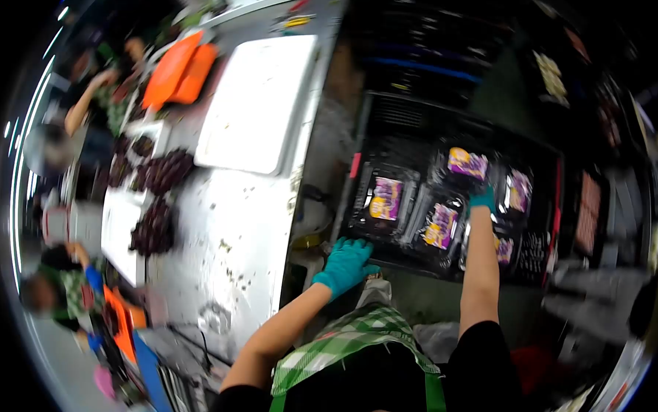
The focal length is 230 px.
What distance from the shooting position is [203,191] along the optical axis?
61.0cm

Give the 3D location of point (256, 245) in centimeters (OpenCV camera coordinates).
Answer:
(-18.1, 9.6, 53.7)

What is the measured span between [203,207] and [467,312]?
0.692 m

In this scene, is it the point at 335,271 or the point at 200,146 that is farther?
the point at 200,146

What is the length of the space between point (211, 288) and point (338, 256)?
16.10 inches

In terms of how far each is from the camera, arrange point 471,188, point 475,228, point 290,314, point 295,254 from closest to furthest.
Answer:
point 290,314, point 475,228, point 471,188, point 295,254

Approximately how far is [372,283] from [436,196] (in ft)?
2.328

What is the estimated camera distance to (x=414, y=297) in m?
1.193

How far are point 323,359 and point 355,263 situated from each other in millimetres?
240

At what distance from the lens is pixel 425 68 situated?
1236mm

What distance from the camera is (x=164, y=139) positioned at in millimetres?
696

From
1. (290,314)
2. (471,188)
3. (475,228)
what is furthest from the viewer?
(471,188)

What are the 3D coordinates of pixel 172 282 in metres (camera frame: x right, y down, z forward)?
(-0.551, 0.261, 0.620)

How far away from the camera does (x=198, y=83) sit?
0.637 m

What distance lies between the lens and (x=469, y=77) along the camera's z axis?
3.607ft

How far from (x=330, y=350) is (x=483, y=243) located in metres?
0.333

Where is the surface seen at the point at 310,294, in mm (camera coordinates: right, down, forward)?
(-33, 154, 372)

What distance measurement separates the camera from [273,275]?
512 mm

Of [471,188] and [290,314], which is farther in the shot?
[471,188]

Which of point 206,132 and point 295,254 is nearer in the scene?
point 206,132

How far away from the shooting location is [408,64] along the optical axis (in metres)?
1.291

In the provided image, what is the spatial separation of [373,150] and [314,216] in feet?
1.383

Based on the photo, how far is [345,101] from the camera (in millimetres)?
1039
